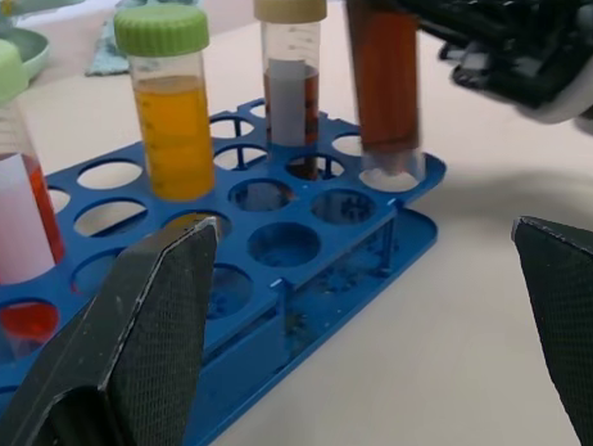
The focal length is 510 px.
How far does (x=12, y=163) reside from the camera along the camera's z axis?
164 mm

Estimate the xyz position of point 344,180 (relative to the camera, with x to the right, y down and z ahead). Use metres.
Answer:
(0.023, -0.020, 0.241)

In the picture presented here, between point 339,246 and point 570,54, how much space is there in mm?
122

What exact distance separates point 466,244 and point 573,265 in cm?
19.9

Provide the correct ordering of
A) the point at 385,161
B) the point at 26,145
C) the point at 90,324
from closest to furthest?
the point at 90,324
the point at 26,145
the point at 385,161

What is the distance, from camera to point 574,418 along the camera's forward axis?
8.0 cm

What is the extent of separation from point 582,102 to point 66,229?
223mm

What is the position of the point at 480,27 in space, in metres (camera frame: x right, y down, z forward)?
(0.071, -0.075, 0.187)

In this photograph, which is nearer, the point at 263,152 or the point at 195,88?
the point at 195,88

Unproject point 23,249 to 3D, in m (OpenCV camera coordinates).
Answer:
(-0.095, 0.009, 0.180)

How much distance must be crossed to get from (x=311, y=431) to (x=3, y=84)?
152mm

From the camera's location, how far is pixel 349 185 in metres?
0.237

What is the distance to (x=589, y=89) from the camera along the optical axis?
0.201m

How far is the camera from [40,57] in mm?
469

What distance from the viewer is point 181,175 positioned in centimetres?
22.3

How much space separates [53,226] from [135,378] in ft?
0.460

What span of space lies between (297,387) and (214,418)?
3.4 centimetres

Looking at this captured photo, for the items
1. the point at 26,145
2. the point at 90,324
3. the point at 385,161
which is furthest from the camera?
the point at 385,161

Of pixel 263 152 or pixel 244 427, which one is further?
pixel 263 152

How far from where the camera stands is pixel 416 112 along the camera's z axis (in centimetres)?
22.7

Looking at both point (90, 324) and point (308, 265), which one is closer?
point (90, 324)

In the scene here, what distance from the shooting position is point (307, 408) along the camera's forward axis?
19.3 cm

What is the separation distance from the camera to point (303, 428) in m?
0.186
